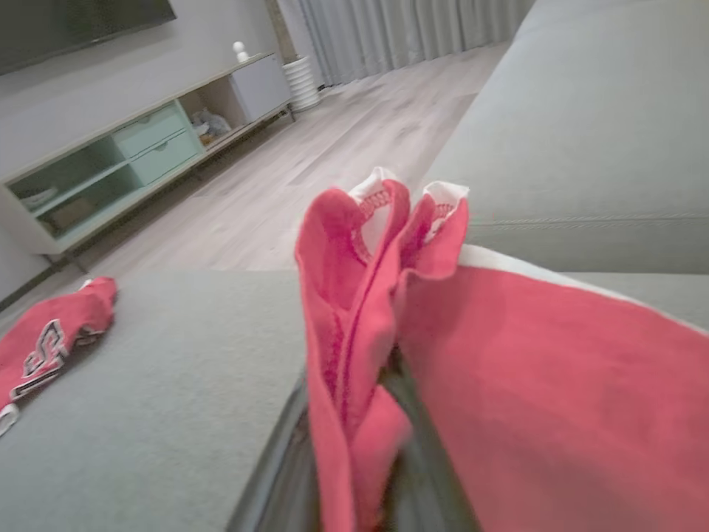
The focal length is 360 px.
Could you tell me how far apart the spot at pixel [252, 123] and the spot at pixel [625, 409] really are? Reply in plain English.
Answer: Straight line: 279 cm.
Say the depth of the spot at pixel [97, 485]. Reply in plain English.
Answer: That's 23 cm.
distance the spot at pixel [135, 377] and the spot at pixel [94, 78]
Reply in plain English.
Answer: 245 cm
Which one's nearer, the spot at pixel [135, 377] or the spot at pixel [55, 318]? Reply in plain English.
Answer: Looks like the spot at pixel [135, 377].
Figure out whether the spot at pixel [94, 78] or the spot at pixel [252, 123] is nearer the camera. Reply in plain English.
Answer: Should be the spot at pixel [94, 78].
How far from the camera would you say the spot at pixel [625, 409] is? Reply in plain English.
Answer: Somewhere near 14 cm.
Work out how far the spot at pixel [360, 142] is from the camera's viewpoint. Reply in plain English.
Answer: Estimated at 199 cm.
